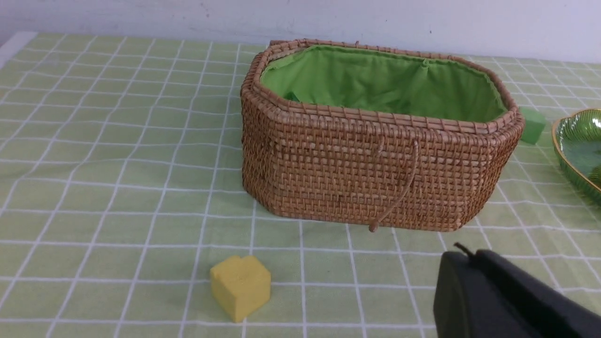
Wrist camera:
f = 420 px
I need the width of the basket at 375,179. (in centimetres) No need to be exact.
26
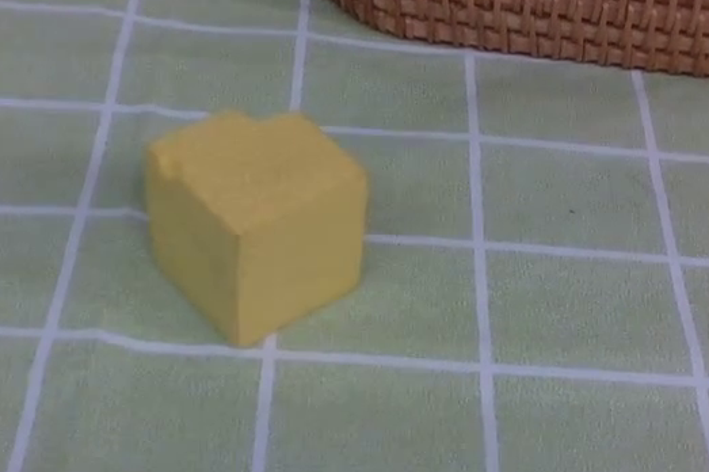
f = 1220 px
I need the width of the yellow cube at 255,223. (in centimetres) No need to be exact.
5
